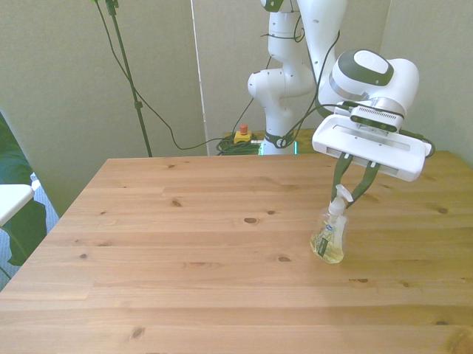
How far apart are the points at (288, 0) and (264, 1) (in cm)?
6.9
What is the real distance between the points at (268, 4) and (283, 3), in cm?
4.1
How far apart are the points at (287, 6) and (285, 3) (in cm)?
1.2
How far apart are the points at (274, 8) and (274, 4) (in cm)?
1.8
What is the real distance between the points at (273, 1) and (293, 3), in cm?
5.7
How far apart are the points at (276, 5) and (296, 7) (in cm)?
6.3
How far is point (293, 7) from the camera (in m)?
0.822
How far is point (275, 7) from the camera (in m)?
0.814
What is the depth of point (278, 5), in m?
0.804
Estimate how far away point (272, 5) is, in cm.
80.7
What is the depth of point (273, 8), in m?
0.819
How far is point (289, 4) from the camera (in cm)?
80.9
